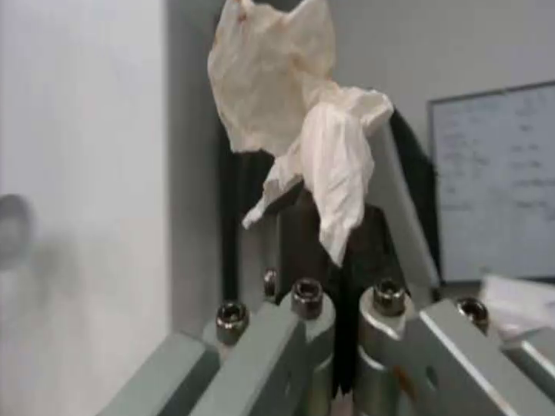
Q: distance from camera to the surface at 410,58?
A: About 2.89 m.
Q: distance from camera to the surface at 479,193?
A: About 2.60 m.
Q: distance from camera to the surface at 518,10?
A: About 2.62 m.
